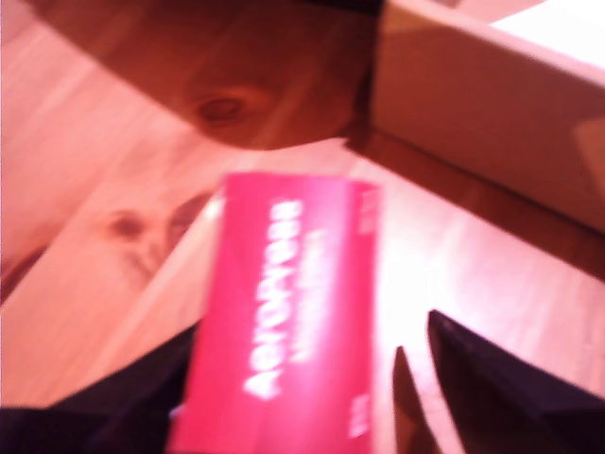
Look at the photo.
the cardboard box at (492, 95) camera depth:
140 mm
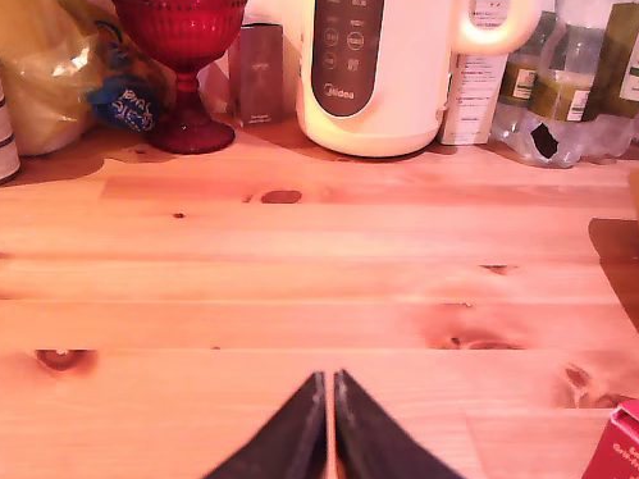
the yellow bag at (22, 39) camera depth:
502 mm
